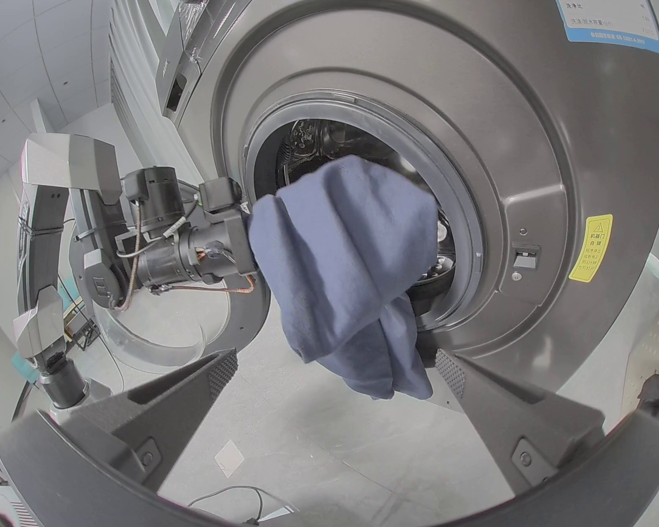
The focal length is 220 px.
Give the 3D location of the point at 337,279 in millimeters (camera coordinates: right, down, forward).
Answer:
(5, 12, 157)

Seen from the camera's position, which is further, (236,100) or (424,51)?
(236,100)

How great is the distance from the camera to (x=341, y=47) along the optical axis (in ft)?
0.349

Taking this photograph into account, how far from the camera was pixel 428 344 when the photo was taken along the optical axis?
288mm

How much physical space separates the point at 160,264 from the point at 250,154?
16.6 cm

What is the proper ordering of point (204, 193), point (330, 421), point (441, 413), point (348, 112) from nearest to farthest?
point (348, 112) → point (204, 193) → point (441, 413) → point (330, 421)

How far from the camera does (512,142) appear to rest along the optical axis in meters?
0.090

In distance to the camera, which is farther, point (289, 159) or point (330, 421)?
point (330, 421)

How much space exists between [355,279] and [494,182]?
4.56 inches

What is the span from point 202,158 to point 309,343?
362 mm

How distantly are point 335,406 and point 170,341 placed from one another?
45.3cm

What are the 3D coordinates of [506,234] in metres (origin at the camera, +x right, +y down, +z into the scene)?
(0.130, -0.019, 0.131)

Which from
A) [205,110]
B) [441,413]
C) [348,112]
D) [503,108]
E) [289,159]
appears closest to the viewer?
[503,108]

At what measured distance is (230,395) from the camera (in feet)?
2.232

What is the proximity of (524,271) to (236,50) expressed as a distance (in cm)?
32.1

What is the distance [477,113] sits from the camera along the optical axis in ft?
0.302

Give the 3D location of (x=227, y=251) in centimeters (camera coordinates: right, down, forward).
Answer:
(-9.4, -1.0, 19.1)

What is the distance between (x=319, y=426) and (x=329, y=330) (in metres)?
0.513

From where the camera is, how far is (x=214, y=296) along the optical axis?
403 millimetres

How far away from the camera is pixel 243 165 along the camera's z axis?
0.272 m

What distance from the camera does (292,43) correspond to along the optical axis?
0.118 m

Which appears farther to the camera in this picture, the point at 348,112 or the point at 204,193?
the point at 204,193

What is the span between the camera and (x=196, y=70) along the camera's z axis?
0.178 metres
